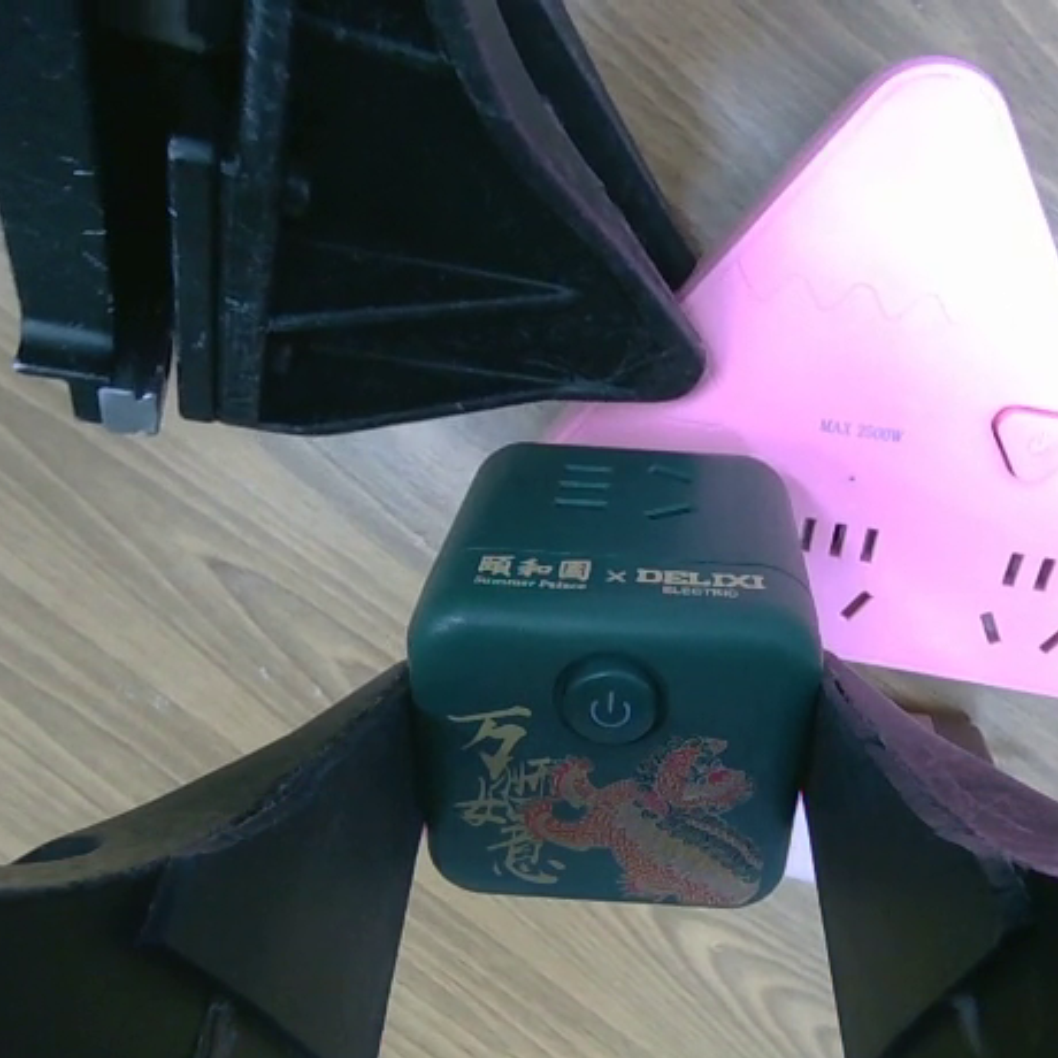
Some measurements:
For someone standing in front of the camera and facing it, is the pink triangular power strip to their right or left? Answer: left
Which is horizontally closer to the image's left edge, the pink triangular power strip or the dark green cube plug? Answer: the dark green cube plug
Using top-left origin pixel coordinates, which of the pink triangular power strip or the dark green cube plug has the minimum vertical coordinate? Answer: the pink triangular power strip
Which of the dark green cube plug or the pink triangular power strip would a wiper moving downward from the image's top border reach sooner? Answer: the pink triangular power strip
